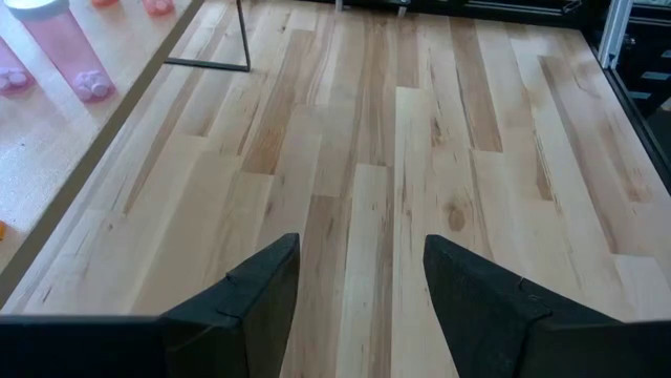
Please say distance from gripper finger tip until the pink bottle near (49, 27). Something like 0.212 m.
